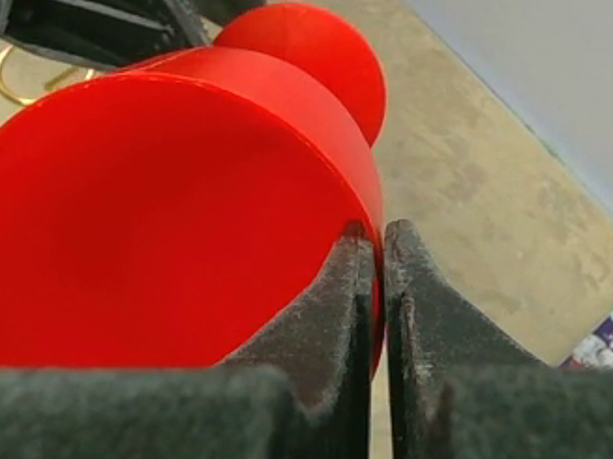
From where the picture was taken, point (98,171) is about 152 mm away.
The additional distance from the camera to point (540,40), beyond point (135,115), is 572 mm.
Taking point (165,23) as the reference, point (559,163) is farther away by 505 mm.
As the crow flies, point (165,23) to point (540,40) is 560 mm.
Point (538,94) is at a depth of 753 mm.
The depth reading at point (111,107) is 143 mm.
